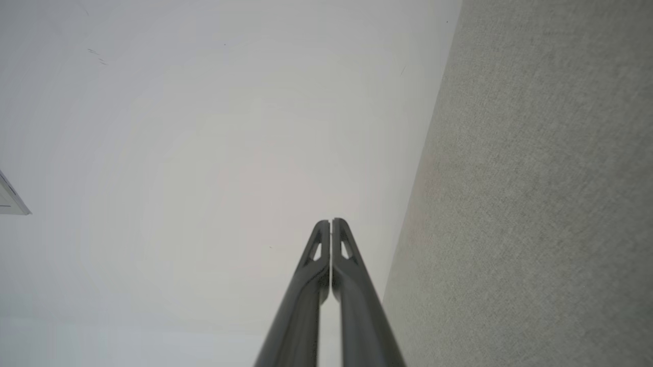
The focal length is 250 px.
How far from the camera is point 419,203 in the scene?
0.382 m

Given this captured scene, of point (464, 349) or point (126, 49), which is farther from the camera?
point (126, 49)

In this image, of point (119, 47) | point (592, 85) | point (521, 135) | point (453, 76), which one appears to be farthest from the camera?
point (119, 47)

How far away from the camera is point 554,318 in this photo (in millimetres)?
147

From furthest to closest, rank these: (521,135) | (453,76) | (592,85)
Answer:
(453,76), (521,135), (592,85)

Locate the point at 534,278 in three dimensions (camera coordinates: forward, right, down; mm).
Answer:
(163, 138, 62)

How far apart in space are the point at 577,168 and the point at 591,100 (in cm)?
3.7

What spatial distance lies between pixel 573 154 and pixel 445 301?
20.1 cm

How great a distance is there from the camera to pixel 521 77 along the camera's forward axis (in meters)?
0.184

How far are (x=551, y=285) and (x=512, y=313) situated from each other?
0.043m

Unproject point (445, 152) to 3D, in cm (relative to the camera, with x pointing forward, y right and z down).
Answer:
(30.6, 14.4, -3.9)

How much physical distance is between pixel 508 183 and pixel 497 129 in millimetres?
49

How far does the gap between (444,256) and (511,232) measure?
11.2 centimetres

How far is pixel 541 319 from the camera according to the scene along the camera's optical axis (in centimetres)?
15.6

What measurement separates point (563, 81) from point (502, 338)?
18.5 cm

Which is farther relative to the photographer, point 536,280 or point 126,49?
point 126,49

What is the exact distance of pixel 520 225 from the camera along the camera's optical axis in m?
0.177

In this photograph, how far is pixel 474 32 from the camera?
259 millimetres

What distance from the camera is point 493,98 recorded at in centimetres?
21.8

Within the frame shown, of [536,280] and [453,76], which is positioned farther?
[453,76]

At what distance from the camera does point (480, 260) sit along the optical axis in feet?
0.719

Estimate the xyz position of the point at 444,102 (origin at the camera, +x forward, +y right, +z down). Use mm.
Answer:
(323, 152, -105)

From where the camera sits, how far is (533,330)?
162mm
